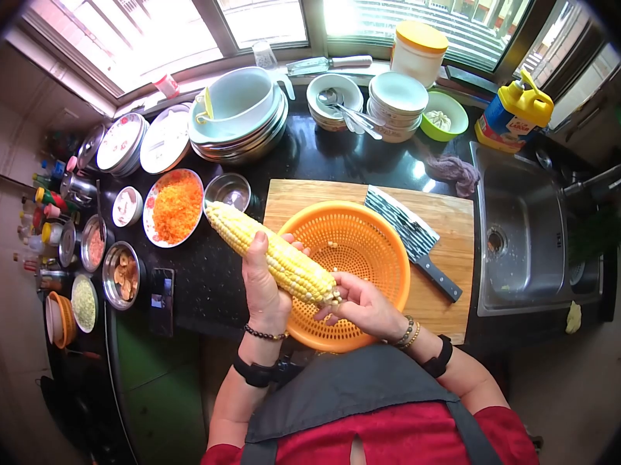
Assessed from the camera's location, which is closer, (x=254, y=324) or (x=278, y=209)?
(x=254, y=324)

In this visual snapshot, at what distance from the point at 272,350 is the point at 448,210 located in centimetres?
42.2

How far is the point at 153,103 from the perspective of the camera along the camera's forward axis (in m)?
0.50

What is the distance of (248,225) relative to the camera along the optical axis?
29.3 centimetres

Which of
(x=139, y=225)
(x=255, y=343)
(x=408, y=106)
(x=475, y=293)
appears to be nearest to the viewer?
(x=255, y=343)

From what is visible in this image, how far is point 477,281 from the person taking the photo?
416 millimetres

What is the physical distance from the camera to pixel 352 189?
1.510 ft

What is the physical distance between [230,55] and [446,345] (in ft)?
2.40

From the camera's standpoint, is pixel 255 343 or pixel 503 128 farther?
pixel 503 128

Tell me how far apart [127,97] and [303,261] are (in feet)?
2.56

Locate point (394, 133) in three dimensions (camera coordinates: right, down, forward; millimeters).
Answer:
(166, -198, 423)

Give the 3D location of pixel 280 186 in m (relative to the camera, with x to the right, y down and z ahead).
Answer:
(-0.061, -0.093, 0.477)

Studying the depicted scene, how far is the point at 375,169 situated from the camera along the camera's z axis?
0.58m

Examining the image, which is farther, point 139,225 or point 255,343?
point 139,225

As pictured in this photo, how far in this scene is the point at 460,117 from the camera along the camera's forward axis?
0.42 metres

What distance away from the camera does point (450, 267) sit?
0.41 m

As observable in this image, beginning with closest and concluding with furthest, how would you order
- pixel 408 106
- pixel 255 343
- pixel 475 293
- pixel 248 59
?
pixel 255 343, pixel 408 106, pixel 475 293, pixel 248 59

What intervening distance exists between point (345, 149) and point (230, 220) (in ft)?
1.28

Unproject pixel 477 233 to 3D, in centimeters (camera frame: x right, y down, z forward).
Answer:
(37.2, -0.1, 43.6)

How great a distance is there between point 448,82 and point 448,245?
370mm

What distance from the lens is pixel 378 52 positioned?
42.6 cm

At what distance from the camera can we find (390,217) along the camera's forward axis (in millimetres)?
438

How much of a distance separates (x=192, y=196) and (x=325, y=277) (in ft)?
1.23
